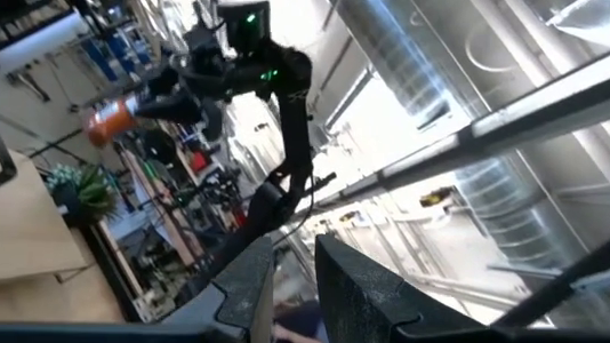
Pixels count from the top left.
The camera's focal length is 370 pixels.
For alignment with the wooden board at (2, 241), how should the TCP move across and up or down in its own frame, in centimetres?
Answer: The gripper should go 28.0 cm left and 13.4 cm down.
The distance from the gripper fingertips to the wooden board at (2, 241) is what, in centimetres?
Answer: About 40.0 cm from the wooden board at (2, 241).
